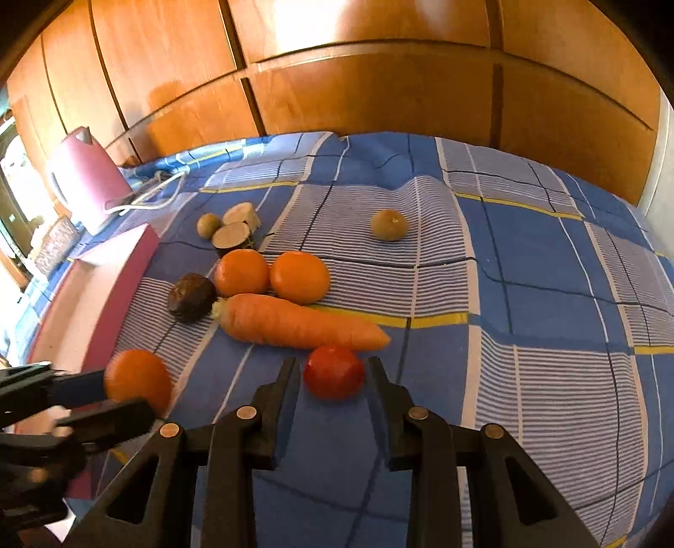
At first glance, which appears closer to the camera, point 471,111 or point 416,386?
point 416,386

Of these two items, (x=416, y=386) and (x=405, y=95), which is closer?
(x=416, y=386)

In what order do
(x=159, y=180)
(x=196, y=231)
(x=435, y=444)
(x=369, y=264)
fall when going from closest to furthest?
(x=435, y=444), (x=369, y=264), (x=196, y=231), (x=159, y=180)

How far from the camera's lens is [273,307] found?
0.146m

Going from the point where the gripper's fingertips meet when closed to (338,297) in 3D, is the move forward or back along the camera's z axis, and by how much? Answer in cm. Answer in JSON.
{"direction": "forward", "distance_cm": 4.5}

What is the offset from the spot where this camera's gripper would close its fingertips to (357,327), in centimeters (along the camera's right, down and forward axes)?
(1.3, -1.9, 0.5)

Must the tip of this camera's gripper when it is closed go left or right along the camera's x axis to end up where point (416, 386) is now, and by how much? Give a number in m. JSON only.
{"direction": "right", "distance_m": 0.044}

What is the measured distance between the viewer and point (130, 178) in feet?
1.563

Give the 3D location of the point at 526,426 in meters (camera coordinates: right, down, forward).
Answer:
(0.104, 0.071, 0.096)

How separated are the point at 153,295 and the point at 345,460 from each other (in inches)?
8.52

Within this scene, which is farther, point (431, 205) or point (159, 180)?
point (159, 180)

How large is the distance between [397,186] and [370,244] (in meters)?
0.086

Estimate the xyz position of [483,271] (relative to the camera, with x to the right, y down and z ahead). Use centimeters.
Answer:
(10.8, -1.6, 16.1)

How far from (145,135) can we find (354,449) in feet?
2.294

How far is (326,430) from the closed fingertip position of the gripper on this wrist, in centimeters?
3.5

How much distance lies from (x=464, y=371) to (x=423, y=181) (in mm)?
180

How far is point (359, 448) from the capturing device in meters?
0.111

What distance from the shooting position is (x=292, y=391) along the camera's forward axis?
3.90 inches

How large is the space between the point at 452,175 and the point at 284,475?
30.4 centimetres

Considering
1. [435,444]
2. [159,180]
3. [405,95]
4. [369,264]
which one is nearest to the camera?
[435,444]

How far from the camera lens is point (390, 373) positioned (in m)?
0.135

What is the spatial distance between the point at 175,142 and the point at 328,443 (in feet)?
1.996

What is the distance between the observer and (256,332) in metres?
0.145

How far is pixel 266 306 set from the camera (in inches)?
5.77

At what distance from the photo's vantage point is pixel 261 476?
0.105m

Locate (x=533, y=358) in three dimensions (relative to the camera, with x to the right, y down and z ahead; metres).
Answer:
(0.124, 0.039, 0.119)

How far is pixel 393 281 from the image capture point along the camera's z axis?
0.174 m
